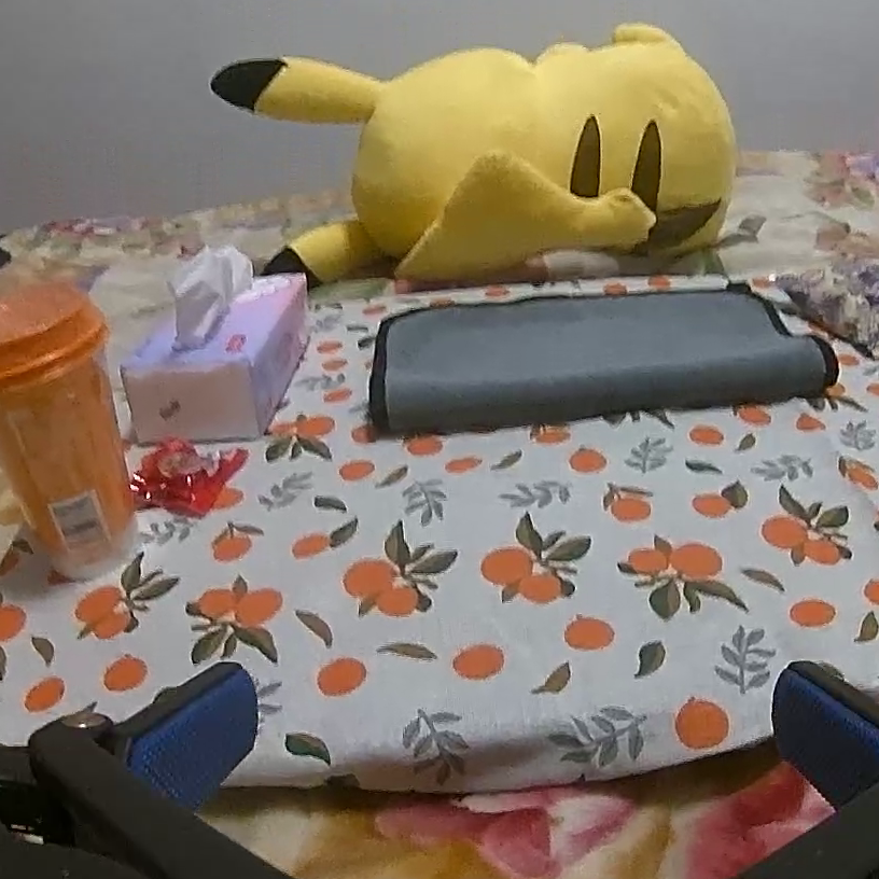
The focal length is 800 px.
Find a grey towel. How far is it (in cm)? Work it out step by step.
Pixel: (589, 367)
Endpoints: (370, 375), (820, 340)
Span in pixels = √((820 − 370)² + (375 − 340)²) = 451 px
Real span ≈ 29.6 cm
Depth = focal length × real span / span in pixels = 800 × 29.6 / 451 = 52.5 cm
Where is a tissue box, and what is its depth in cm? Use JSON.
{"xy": [218, 367], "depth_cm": 45.3}
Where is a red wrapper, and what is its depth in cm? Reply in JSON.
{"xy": [185, 475], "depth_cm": 42.4}
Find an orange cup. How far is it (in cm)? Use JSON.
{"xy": [45, 427], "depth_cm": 31.9}
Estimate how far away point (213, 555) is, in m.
0.385
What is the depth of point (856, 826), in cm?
7.1
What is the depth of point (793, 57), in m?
1.631
